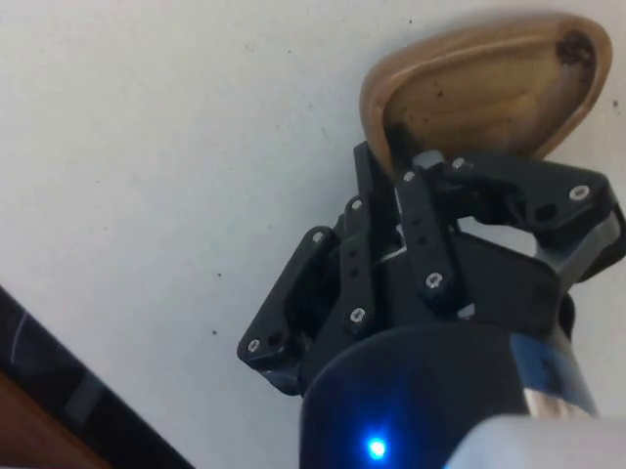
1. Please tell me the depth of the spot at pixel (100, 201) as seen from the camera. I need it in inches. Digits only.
14.4
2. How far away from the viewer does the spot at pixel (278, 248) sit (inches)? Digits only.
13.9
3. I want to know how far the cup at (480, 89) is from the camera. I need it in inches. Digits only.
9.0
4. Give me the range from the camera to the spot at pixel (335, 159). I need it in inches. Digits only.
11.9
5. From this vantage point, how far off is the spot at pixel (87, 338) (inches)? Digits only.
18.5
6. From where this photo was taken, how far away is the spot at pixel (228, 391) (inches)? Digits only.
18.6
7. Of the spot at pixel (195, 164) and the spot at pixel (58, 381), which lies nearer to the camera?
spot at pixel (195, 164)
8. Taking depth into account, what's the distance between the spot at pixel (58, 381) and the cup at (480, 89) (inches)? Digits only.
21.6
